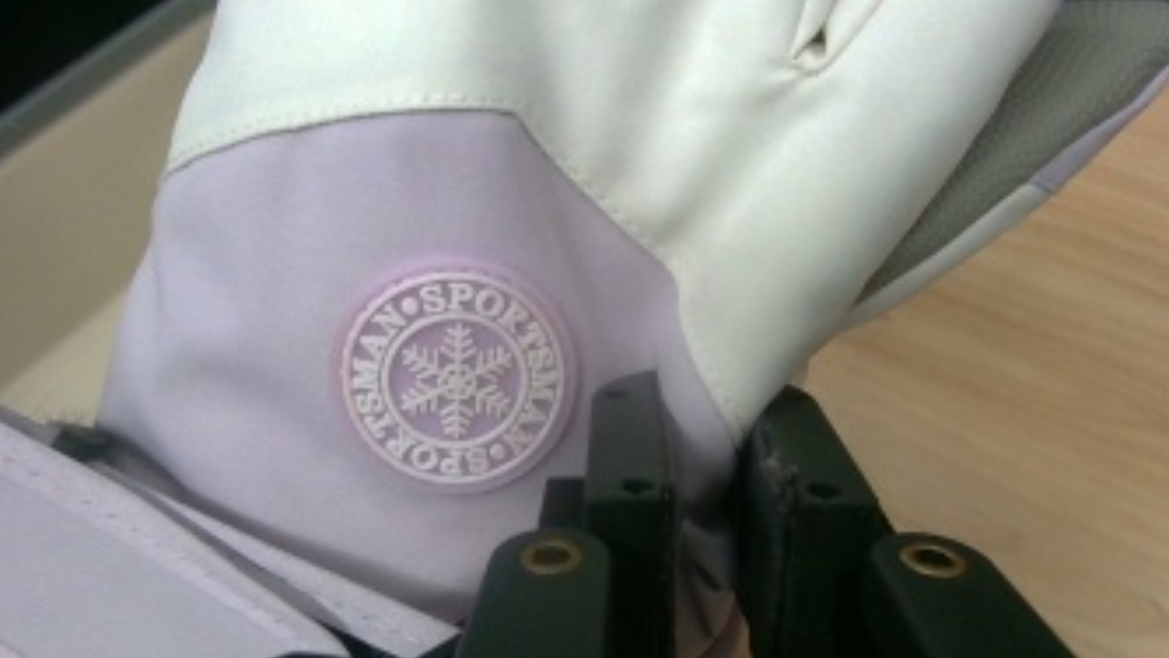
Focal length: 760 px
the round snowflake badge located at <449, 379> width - 2.7 centimetres
